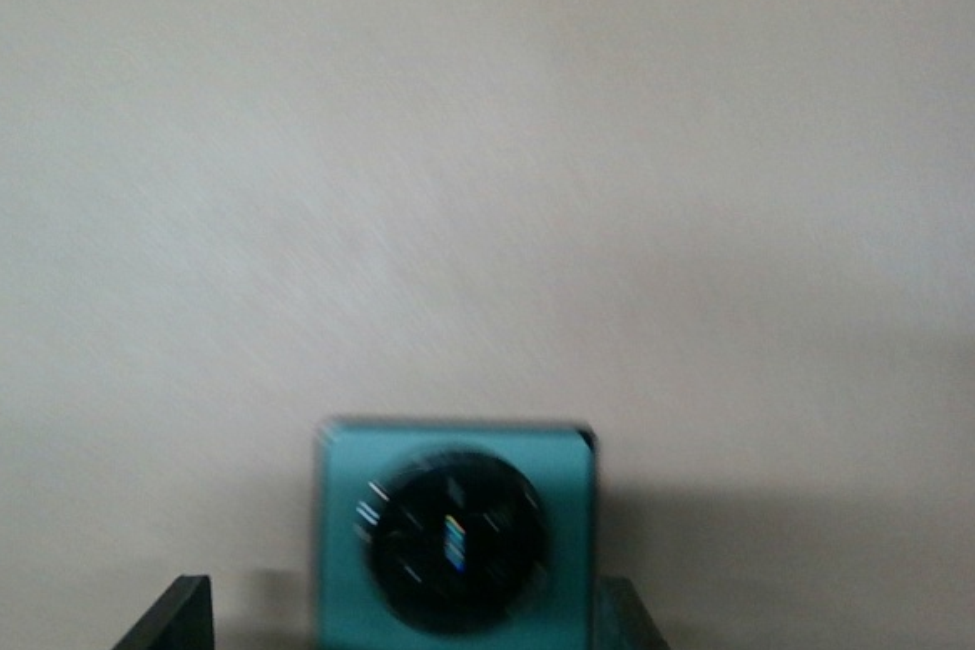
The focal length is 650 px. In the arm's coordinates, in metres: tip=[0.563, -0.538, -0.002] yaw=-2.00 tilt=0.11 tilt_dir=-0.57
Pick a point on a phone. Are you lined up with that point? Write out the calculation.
Phone: at (402, 649)
Going straight down, the gripper lands at: (404, 591)
Offset right in the picture ≈ 0.000 m
Offset up in the picture ≈ -0.010 m
Picture right, in the arm's axes = (cos(yaw), sin(yaw)) = (cos(-2.00), sin(-2.00)) = (-0.416, -0.909)
Picture up, in the arm's axes = (-sin(yaw), cos(yaw)) = (0.909, -0.416)
Move = offset right * picture right + offset up * picture up = 0.000 * (-0.416, -0.909) + (-0.010) * (0.909, -0.416) = (-0.009, 0.004) m
Goal = tip + move = (0.563, -0.538) + (-0.009, 0.004) = (0.554, -0.534) m
Length of the move = sqrt((-0.009)^2 + 0.004^2) = 0.010 m
Lined up (within 0.02 m)? 0.010 < 0.02, so yes
